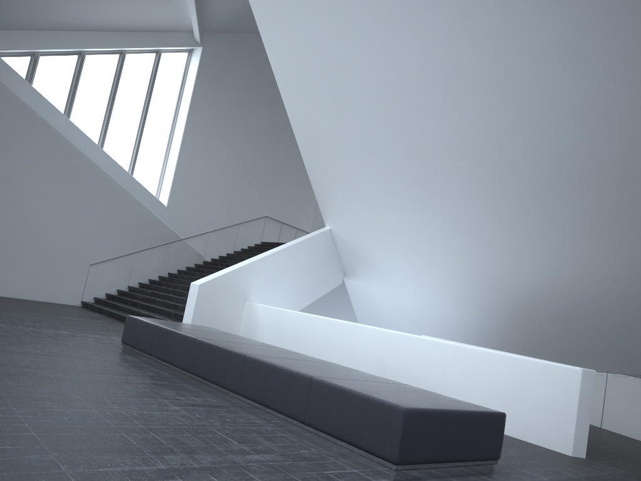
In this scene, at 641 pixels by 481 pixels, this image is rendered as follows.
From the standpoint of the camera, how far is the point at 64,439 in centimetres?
379

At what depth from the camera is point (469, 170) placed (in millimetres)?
10170

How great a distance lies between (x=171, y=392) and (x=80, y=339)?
3730mm

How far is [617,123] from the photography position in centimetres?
727

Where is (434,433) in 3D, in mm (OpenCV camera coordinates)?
(930, 1581, 4546)

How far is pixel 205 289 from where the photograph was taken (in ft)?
38.6

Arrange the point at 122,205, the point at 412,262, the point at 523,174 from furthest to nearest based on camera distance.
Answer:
the point at 122,205 → the point at 412,262 → the point at 523,174

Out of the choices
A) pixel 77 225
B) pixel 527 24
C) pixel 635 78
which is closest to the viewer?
pixel 635 78

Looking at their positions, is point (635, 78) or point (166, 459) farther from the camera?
point (635, 78)

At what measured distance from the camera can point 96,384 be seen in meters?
5.82

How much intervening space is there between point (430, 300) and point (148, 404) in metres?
10.4

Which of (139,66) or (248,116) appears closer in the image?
(139,66)

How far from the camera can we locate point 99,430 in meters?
4.17

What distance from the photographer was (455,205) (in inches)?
441

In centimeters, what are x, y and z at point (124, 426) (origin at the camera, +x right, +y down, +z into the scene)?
(-156, 148, 442)

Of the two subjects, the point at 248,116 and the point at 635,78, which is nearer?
the point at 635,78

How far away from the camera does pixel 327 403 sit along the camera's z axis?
4954 mm

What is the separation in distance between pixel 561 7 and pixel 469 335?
359 inches

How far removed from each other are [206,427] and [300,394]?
0.91 metres

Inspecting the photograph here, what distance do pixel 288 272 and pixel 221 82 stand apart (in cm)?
928

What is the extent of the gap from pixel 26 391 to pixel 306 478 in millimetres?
2746

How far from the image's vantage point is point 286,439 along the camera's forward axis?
4.97 m

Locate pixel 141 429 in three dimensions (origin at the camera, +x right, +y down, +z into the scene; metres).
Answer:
(-1.42, 1.50, 4.43)
